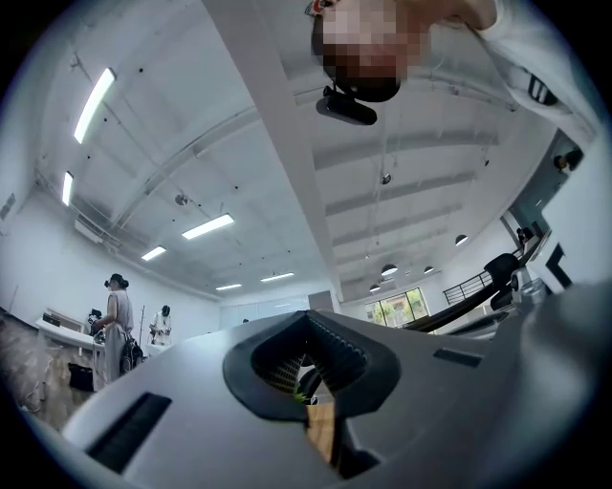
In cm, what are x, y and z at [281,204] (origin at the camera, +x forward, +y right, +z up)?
(315.0, -51.7, 83.0)

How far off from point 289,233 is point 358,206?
6.509ft

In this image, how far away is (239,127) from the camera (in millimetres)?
1604

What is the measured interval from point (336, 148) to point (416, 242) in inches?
208.90

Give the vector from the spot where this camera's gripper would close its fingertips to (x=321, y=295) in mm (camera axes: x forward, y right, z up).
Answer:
(5220, 646, -2022)

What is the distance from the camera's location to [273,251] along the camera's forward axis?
474.7 cm

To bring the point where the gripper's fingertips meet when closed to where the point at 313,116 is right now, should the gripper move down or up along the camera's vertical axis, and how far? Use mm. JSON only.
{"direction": "up", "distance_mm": 1902}

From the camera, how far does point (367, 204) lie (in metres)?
3.385

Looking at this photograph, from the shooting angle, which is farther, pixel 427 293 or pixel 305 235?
pixel 427 293

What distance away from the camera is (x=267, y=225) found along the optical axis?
365.6 centimetres

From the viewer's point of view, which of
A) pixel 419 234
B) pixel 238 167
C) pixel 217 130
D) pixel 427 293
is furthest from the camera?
pixel 427 293

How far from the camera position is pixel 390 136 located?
2010mm

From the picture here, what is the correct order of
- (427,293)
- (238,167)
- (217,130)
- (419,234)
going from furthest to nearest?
(427,293), (419,234), (238,167), (217,130)

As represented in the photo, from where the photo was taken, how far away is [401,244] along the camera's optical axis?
5.325m

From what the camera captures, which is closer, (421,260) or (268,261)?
(268,261)

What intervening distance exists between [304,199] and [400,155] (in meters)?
2.614

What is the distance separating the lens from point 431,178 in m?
2.879

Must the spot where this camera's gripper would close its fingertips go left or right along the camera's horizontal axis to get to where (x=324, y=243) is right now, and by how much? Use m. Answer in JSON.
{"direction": "right", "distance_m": 0.266}

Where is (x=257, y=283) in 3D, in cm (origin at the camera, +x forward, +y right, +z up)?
(605.7, -206.9, -182.8)

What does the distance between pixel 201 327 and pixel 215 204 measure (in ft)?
15.759

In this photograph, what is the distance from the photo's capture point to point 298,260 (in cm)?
551.2

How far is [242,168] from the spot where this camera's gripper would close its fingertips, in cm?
277.0

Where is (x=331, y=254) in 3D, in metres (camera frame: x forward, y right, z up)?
(2.325, 0.434, -0.208)

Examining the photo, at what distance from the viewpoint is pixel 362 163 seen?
2.569 metres

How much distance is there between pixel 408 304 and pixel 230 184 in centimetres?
905.5

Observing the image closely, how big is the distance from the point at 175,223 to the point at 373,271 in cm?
808.1

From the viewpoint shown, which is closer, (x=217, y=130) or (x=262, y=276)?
(x=217, y=130)
